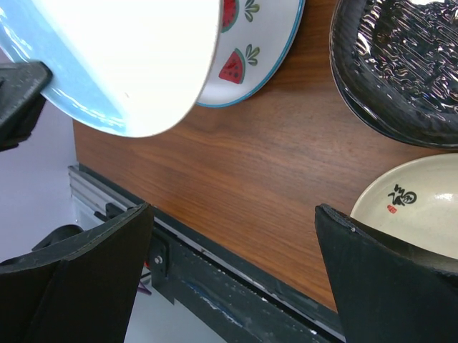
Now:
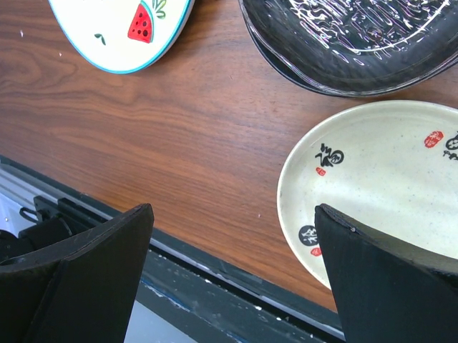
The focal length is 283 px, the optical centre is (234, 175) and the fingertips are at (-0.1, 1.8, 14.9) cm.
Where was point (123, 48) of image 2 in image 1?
[213, 86]
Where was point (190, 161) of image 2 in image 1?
[262, 186]
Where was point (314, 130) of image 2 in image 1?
[391, 172]
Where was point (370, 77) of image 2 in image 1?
[450, 132]
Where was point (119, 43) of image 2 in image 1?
[209, 81]
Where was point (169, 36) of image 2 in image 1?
[258, 80]
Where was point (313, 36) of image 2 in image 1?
[396, 92]
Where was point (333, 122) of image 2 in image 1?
[410, 167]
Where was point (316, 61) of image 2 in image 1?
[398, 113]
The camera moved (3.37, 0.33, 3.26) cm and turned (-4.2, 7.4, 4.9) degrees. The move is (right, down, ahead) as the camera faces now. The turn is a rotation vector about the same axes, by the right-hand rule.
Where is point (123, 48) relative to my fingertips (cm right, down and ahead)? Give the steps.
Same point in image 1: (213, 86)
Lens distortion: small
Corrected for the turn = (213, 86) rotated by (4.2, -7.4, -4.9) degrees = (166, 64)
Shift in x = 166 - 123 = 43 px
Pixels from centre = 166 - 234 = -68 px
Depth = (focal length × move right - pixels from centre × move ahead) / shift = (283 × 3.37 - (-68) × 3.26) / 43 = (953.71 - (-221.68)) / 43 = 1175.39 / 43 = 27.3 cm
Right of the camera ≈ -10.9 cm
Down from the camera ≈ -12.5 cm
Offset = (right, down, depth) - fingertips = (-10.9, -12.5, 27.3) - (-0.1, 1.8, 14.9) = (-10.8, -14.3, 12.4) cm
Is that point where the fingertips would close? no
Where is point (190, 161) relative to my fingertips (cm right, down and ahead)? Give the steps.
Same point in image 1: (262, 186)
Lens distortion: small
Corrected for the turn = (262, 186) rotated by (4.2, -7.4, -4.9) degrees = (225, 164)
Shift in x = 225 - 190 = 35 px
Pixels from centre = 225 - 234 = -9 px
Depth = (focal length × move right - pixels from centre × move ahead) / shift = (283 × 3.37 - (-9) × 3.26) / 35 = (953.71 - (-29.34)) / 35 = 983.05 / 35 = 28.1 cm
Right of the camera = (x - centre x) × depth / focal length = (190 - 234) × 28.1 / 283 = -4.4 cm
Down from the camera = (y - centre y) × depth / focal length = (161 - 175) × 28.1 / 283 = -1.4 cm
Offset = (right, down, depth) - fingertips = (-4.4, -1.4, 28.1) - (-0.1, 1.8, 14.9) = (-4.3, -3.2, 13.2) cm
Is that point where the fingertips would close? no
